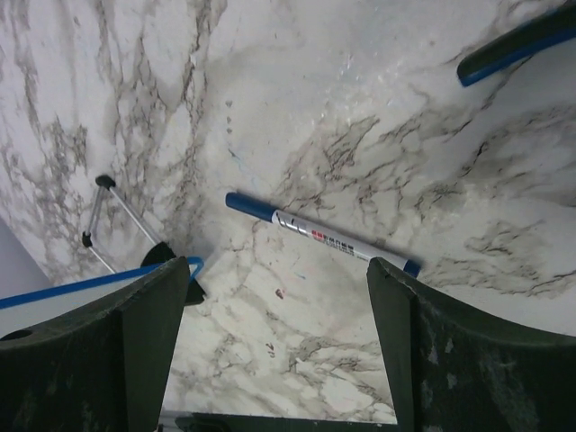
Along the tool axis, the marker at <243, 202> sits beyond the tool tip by 9.3 centimetres.
